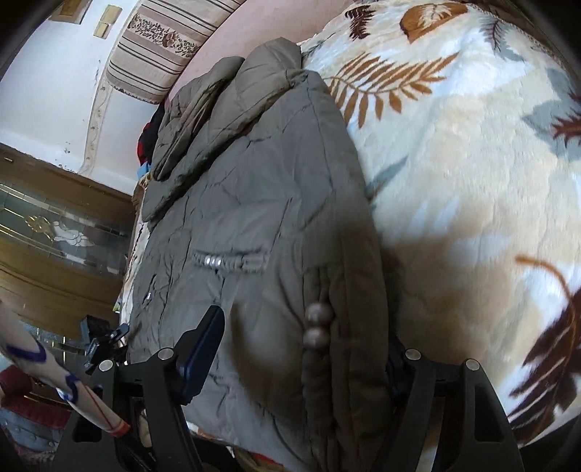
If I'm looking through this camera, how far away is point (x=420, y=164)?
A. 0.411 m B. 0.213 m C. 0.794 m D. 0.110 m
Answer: D.
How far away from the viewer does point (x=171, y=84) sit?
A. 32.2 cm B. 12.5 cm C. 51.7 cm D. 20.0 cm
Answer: C.
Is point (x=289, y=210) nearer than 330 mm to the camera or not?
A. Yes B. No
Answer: A.
